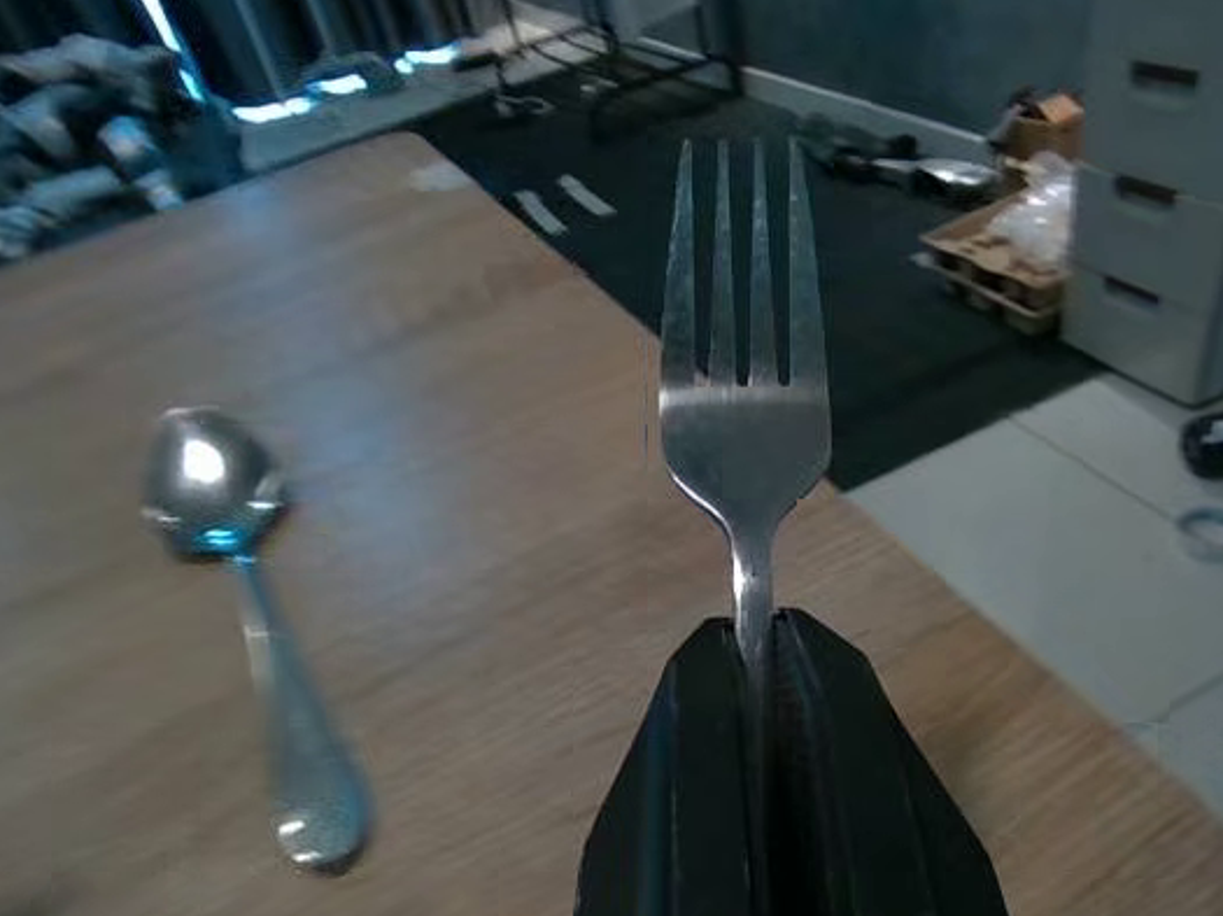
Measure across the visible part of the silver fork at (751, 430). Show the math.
Real span ≈ 2.2 cm
Opposite edges: (662, 430), (828, 430)
Span in pixels = 828 - 662 = 166 px
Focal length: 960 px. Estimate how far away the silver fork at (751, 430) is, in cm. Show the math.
Depth = focal length · real span / span in pixels = 960 · 2.2 / 166 = 12.7 cm
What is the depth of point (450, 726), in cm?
21.3
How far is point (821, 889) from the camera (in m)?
0.07
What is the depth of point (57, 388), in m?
0.42
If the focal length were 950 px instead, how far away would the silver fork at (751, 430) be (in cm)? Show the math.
Depth = focal length · real span / span in pixels = 950 · 2.2 / 166 = 12.6 cm
